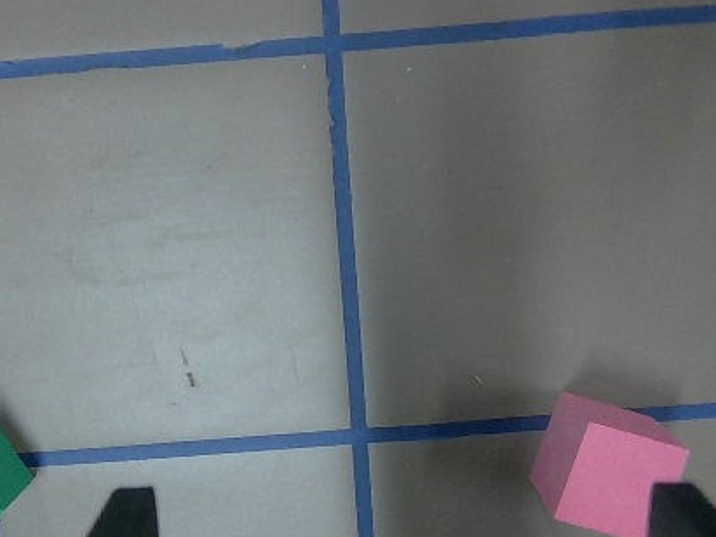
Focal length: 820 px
Question: How far is the spot at x=520, y=156 from the spot at x=204, y=305 (inches)? No need to be exact.
Answer: 8 inches

Question: What distance separates the spot at x=206, y=21 from the spot at x=32, y=154 (inches)? No need to be exact.
Answer: 5 inches

Question: What is the depth value of the spot at x=65, y=192 (inches)? No need to be exact.
Answer: 19 inches

Question: How much distance lies between the spot at x=479, y=494 and the spot at x=65, y=192, point to point (inches)? No need to be exact.
Answer: 12 inches

Question: Is the gap between the camera and the spot at x=182, y=307 smaller than 10 inches? (yes/no)
Answer: no

Question: i need the depth for the spot at x=204, y=305
(in inches) No need to be exact.
Answer: 19 inches

Question: What's the distance from my viewpoint to the spot at x=206, y=21 (inches)? No need to be exact.
Answer: 19 inches

Question: what depth is the spot at x=32, y=154 at
(in inches) No need to be exact.
Answer: 19 inches

